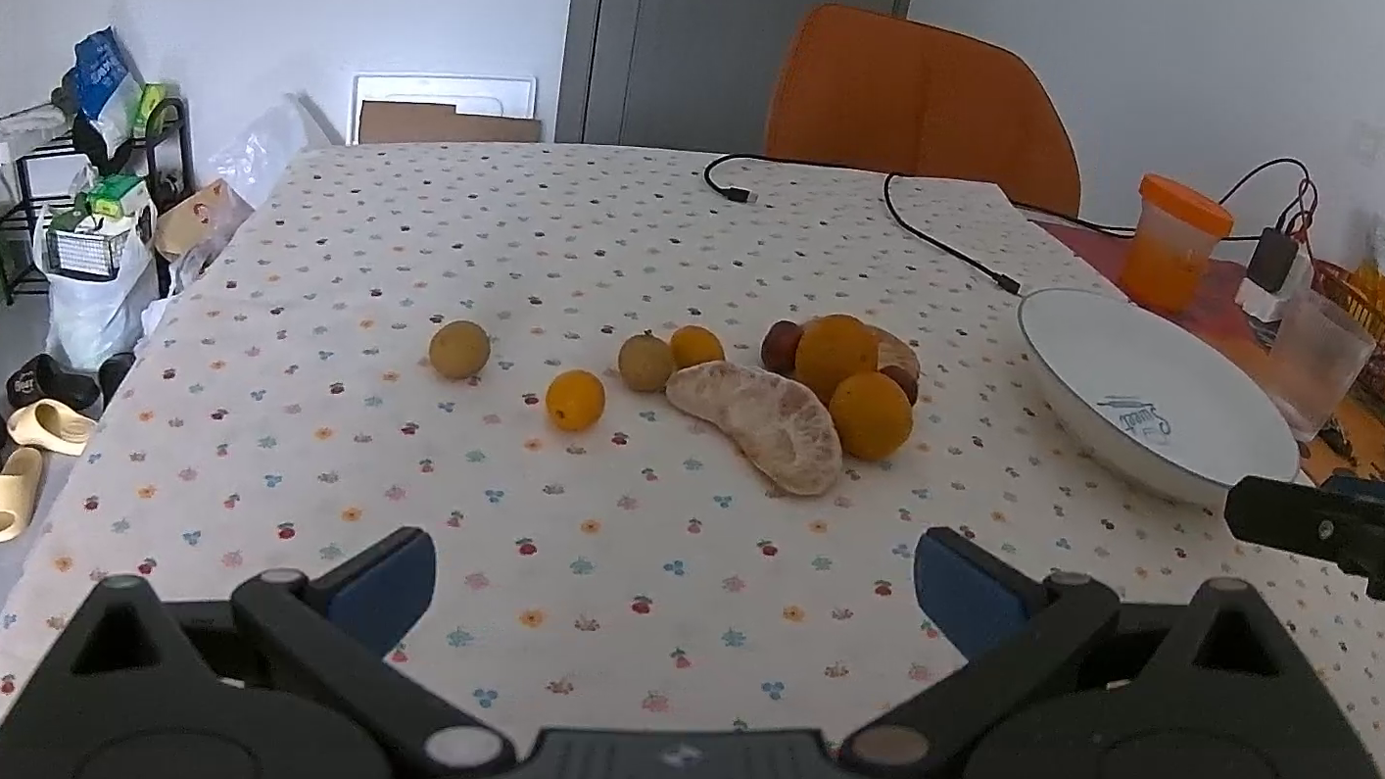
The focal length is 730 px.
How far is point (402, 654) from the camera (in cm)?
20.7
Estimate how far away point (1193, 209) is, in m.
0.54
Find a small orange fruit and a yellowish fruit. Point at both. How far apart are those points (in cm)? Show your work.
Small orange fruit: at (575, 398), depth: about 30.8 cm
Yellowish fruit: at (869, 411), depth: about 31.6 cm
Gap in the image plane: about 12.8 cm
Depth gap = 31.6 - 30.8 = 0.8 cm
Straight-line distance = sqrt(gap in the image plane^2 + depth gap^2) = sqrt(12.8^2 + 0.8^2) = 12.8 cm
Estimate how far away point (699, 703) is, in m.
0.21
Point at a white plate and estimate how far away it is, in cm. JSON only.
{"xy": [1146, 393], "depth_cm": 42.0}
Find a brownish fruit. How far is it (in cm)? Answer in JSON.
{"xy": [782, 340], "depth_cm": 37.3}
